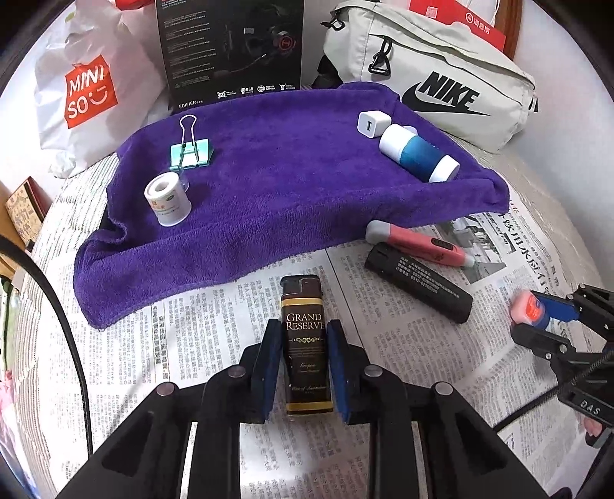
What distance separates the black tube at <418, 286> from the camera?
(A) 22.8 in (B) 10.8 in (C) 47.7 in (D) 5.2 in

D

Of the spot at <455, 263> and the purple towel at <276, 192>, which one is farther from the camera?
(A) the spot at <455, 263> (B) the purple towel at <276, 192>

B

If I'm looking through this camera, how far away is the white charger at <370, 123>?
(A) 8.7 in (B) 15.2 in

A

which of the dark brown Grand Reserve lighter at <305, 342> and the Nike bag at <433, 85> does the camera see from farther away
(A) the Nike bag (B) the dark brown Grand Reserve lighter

A

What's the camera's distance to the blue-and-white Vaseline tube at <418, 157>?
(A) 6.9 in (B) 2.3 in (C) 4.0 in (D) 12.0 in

A

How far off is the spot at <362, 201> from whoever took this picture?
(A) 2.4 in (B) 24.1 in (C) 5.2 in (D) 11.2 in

C

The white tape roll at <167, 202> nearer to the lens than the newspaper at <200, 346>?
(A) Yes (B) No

B

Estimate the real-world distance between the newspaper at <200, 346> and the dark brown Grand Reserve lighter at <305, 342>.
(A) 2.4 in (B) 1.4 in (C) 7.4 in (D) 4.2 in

A

